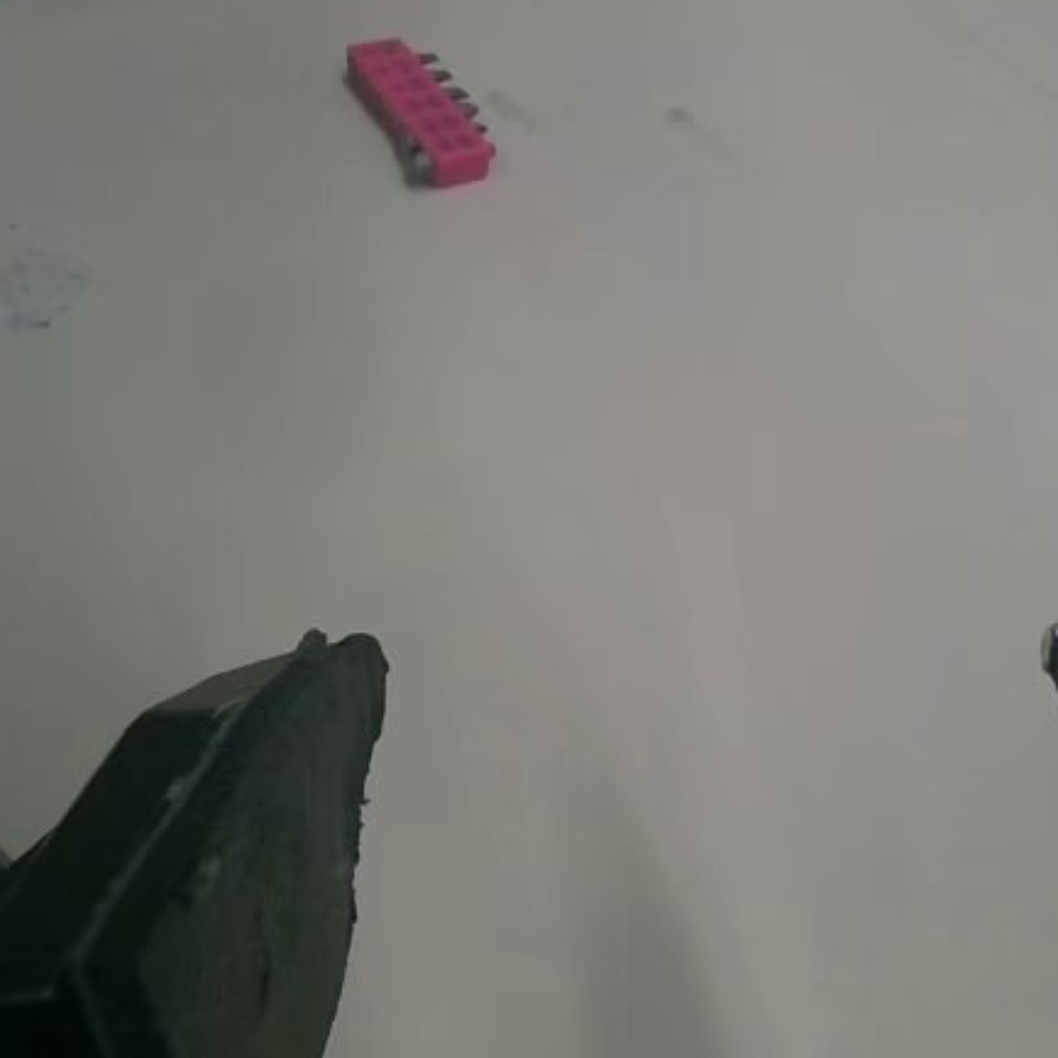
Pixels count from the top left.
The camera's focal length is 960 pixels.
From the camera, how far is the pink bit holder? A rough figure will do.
I'd estimate 23 cm.
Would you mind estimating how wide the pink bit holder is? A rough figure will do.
2 cm
